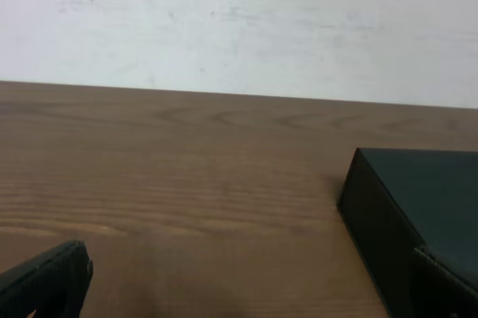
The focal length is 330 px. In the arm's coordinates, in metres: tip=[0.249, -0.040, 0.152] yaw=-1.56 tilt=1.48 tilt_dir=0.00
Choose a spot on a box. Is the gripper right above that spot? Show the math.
Box: pixel (458, 215)
Spot straight below the gripper: below the picture
Offset right in the picture ≈ 0.176 m
Offset up in the picture ≈ 0.129 m
Picture right, in the arm's axes = (cos(yaw), sin(yaw)) = (cos(-1.56), sin(-1.56)) = (0.011, -1.000)
Picture up, in the arm's axes = (-sin(yaw), cos(yaw)) = (1.000, 0.011)
Move = offset right × picture right + offset up × picture up = 0.176 × (0.011, -1.000) + 0.129 × (1.000, 0.011) = (0.131, -0.175) m
Goal = tip + move = (0.249, -0.040) + (0.131, -0.175) = (0.380, -0.215) m
Distance to move = √(0.131² + (-0.175)²) = 0.219 m
Lined up (within 0.02 m)? 0.219 ≥ 0.02, so no
